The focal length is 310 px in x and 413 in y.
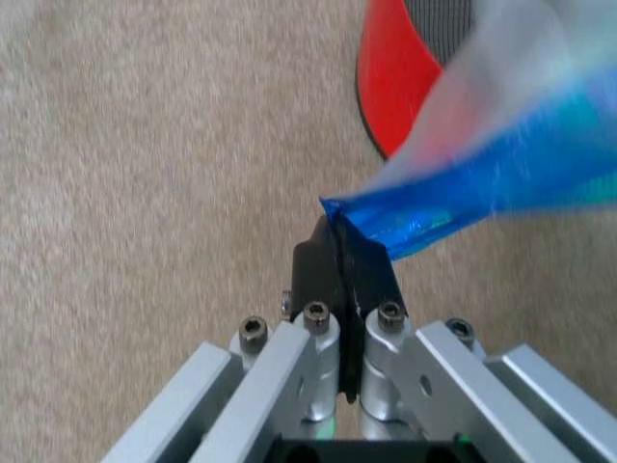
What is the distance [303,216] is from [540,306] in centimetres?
26.2

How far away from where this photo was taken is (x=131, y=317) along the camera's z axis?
309 millimetres

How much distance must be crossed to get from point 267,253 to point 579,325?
0.335 m

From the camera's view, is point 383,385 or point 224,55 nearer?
point 383,385

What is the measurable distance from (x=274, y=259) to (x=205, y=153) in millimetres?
112

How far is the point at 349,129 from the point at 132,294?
10.16 inches

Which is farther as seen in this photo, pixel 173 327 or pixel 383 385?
pixel 173 327

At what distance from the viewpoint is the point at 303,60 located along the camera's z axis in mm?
344

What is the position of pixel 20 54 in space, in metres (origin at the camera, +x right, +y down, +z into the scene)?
(-0.307, -0.143, 0.332)

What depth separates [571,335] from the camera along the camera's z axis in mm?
330

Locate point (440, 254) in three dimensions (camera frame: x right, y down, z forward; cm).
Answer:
(14.1, 1.7, 33.5)

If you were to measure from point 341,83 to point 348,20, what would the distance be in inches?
2.22

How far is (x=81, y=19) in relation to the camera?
0.339 meters

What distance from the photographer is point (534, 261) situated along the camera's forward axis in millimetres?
337

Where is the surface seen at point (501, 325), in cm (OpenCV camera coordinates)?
(20.4, 7.3, 32.8)

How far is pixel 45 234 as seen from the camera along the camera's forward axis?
314 millimetres

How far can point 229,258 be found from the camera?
1.051 ft

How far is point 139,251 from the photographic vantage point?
0.317m

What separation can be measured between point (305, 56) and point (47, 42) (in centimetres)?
27.9

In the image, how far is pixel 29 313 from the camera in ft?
1.004

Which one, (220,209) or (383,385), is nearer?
(383,385)
